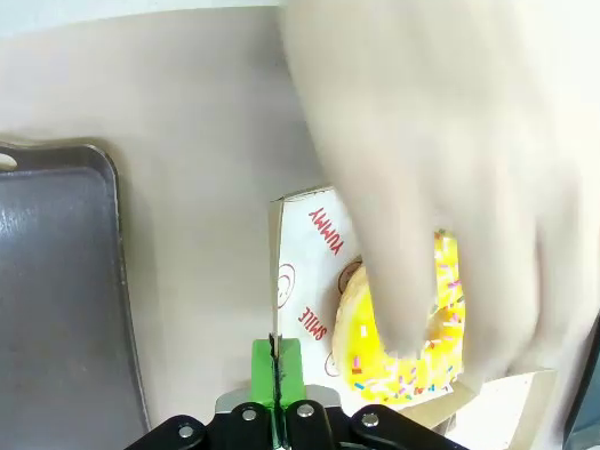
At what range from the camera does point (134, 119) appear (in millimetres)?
301

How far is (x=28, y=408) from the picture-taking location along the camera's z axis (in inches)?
13.35

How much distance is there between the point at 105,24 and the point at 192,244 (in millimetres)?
197

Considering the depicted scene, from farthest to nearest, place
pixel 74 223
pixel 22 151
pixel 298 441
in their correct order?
1. pixel 74 223
2. pixel 22 151
3. pixel 298 441

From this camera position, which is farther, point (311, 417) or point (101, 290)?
point (101, 290)

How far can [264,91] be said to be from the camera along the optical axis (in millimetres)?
307

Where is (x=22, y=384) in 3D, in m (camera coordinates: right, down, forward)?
(-0.283, 0.162, 0.333)

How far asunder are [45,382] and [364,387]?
1.097 ft

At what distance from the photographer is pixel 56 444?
35.1 centimetres

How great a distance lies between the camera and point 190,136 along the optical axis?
12.14 inches

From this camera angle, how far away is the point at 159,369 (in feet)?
1.132

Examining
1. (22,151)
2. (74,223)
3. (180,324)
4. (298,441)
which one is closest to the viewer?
(298,441)

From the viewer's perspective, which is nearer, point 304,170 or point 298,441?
point 298,441

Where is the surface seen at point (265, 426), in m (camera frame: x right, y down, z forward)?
(-0.008, 0.049, 0.093)

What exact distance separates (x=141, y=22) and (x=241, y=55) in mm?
88

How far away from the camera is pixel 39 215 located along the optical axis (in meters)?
0.304

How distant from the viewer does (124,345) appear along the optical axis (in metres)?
0.333

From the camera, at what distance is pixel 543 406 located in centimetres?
39.6

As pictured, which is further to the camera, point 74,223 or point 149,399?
point 149,399

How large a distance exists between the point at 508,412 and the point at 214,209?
387mm

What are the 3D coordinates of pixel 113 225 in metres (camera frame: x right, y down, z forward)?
(-0.151, 0.000, 0.312)

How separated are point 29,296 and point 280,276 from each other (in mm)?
293
